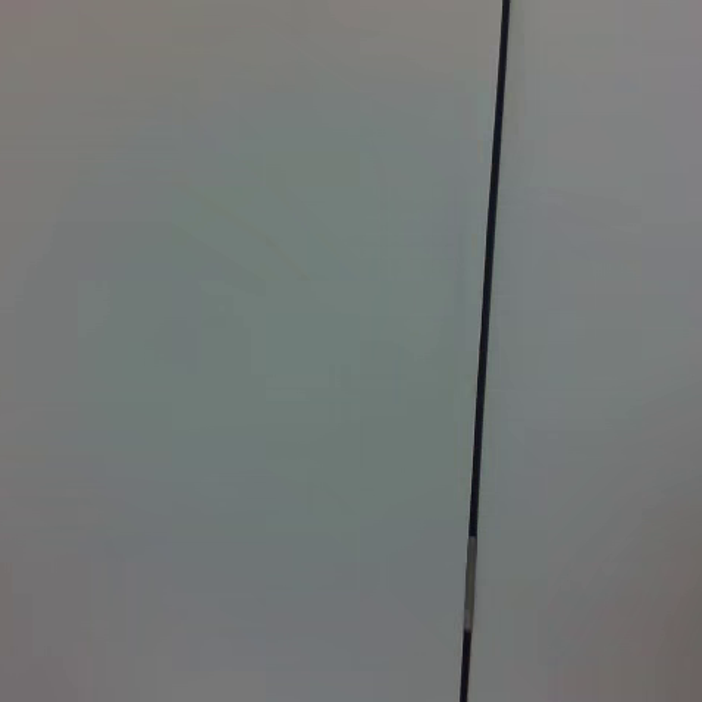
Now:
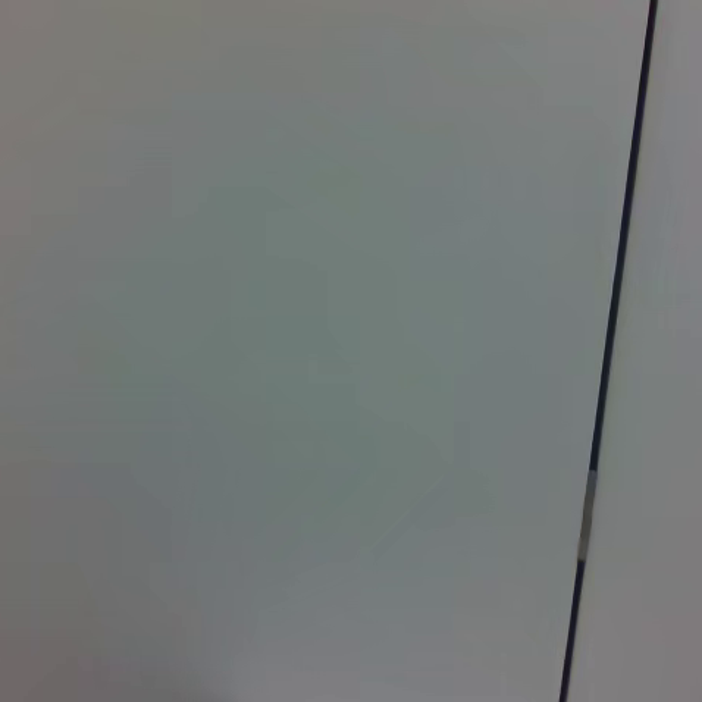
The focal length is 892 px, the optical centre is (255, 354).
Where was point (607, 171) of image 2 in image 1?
[470, 233]
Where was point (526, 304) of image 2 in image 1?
[401, 368]
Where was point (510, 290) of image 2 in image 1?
[384, 354]
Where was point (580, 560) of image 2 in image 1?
[466, 630]
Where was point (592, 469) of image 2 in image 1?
[472, 536]
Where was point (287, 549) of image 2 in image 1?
[174, 637]
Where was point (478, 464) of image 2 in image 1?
[363, 534]
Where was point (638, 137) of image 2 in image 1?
[498, 199]
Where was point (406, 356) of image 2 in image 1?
[286, 426]
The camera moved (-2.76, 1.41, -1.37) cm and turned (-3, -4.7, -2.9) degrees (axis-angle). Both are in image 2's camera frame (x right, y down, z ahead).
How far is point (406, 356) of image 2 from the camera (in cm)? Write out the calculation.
Same point in image 1: (286, 426)
Lens distortion: small
Corrected for the turn = (286, 426) rotated by (3, 4.7, 2.9) degrees = (357, 383)
Shift in x = 357 - 406 = -49 px
Pixels from centre = 357 - 255 = 102 px
Depth = (focal length × move right - pixels from centre × move ahead) / shift = (892 × (-2.76) - 102 × (-1.37)) / (-49) = (-2461.92 - (-139.74)) / (-49) = -2322.18 / (-49) = 47.4 cm
